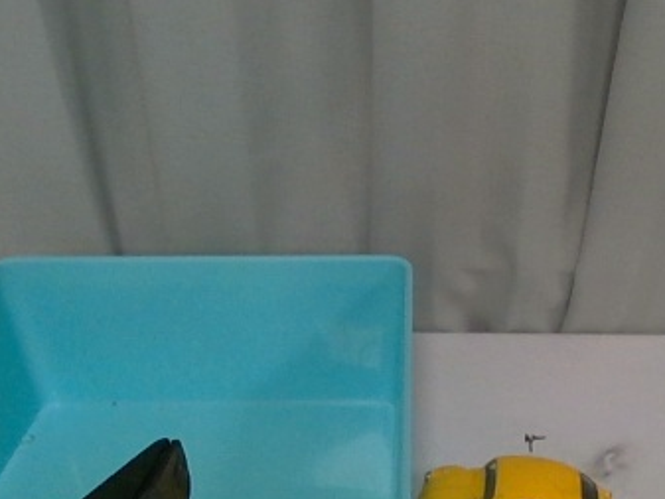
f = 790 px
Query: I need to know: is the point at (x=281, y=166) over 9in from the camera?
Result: yep
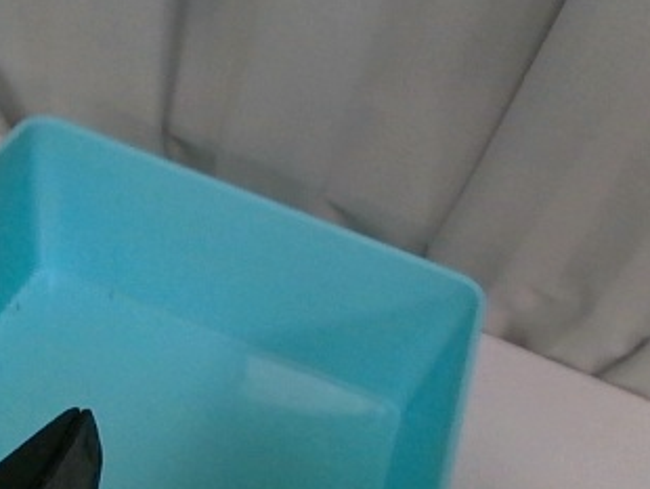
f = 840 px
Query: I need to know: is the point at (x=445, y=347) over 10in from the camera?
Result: yep
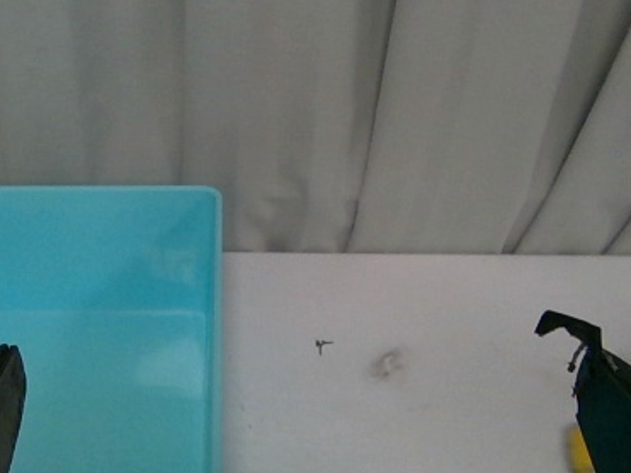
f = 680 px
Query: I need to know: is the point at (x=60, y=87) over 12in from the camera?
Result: yep
